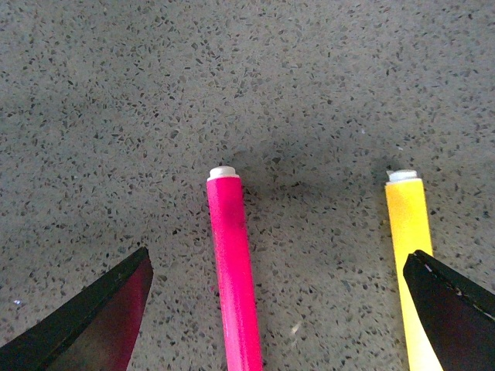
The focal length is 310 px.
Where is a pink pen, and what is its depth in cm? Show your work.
Location: (241, 334)
Opposite edges: (217, 271), (250, 267)
Span in pixels = √((250 − 217)² + (271 − 267)²) = 33 px
Real span ≈ 1.4 cm
Distance from the camera = focal length × real span ÷ span in pixels = 310 × 1.4 ÷ 33 = 13.2 cm
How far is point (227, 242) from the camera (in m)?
0.132
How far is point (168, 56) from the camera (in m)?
0.154
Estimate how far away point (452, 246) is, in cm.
13.8
